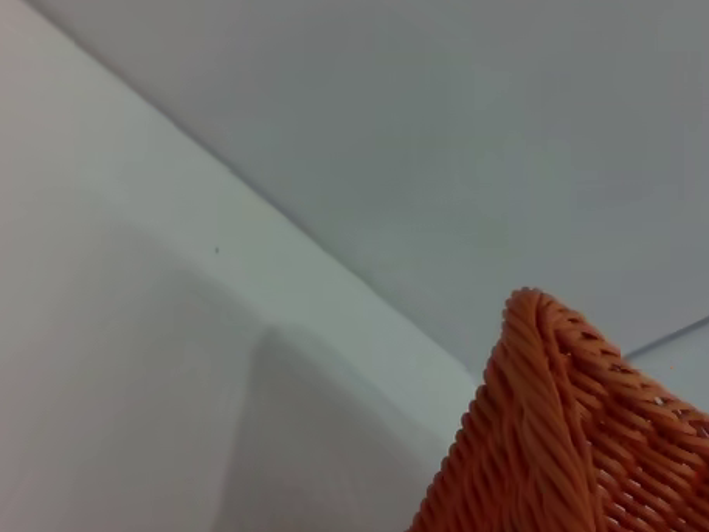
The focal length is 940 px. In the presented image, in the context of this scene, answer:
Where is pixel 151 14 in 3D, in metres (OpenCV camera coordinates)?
(-0.071, -0.089, 0.333)

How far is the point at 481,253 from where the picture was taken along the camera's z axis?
42.9cm

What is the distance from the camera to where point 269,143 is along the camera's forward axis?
0.375 metres

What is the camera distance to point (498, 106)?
36.7 cm

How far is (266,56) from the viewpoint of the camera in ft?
1.138

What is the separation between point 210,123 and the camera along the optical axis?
36.7cm

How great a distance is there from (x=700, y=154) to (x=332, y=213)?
15.5cm

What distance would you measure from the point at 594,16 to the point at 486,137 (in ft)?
0.208

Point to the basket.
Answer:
(604, 492)

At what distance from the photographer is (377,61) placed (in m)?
0.350

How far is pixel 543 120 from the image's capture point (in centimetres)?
37.4

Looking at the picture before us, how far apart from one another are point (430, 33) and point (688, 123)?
0.382 ft

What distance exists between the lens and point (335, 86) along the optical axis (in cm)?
35.7

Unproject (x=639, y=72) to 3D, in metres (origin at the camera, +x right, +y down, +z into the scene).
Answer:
(0.109, -0.074, 0.361)

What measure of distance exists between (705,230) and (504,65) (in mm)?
138
